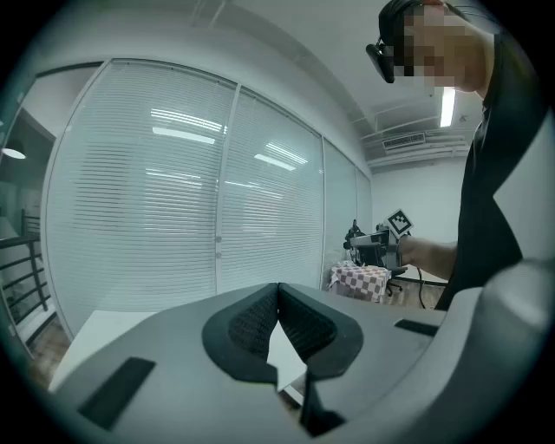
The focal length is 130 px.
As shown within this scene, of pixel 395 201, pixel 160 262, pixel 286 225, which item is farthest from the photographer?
pixel 395 201

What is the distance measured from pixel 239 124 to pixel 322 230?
1448mm

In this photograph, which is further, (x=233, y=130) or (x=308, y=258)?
(x=308, y=258)

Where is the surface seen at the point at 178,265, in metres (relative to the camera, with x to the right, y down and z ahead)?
(-0.635, 0.278, 0.693)

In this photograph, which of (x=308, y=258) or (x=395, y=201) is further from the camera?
(x=395, y=201)

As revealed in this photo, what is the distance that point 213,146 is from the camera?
81.8cm

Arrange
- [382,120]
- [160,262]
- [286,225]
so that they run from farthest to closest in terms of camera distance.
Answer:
[382,120] → [286,225] → [160,262]

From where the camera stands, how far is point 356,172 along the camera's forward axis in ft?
8.120

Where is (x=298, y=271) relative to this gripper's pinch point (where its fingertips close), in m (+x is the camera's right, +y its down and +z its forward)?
(0.215, 0.483, 1.243)

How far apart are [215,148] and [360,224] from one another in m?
2.840

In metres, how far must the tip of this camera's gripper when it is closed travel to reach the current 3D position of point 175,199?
0.888

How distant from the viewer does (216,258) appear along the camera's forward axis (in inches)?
33.02

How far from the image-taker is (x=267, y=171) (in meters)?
1.105

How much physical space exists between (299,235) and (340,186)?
119.5cm

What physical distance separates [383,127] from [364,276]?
135.76 inches

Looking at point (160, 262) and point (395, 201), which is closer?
point (160, 262)

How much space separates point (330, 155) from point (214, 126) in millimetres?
1641

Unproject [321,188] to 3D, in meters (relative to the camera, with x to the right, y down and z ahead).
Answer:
(0.553, -0.432, 1.599)

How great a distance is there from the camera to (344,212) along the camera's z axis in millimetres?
2018

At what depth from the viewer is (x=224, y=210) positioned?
0.882 meters

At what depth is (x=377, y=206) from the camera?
308.1 centimetres

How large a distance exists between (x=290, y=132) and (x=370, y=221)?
3.100 meters

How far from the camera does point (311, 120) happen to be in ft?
4.905

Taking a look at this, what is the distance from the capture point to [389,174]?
2882 millimetres

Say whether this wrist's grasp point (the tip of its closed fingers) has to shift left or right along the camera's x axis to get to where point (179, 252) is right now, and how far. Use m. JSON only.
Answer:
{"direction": "left", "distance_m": 0.628}

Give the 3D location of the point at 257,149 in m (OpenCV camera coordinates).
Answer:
(-0.173, -0.631, 1.041)

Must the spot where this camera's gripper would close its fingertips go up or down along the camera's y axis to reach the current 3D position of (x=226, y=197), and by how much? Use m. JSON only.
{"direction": "up", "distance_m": 0.233}
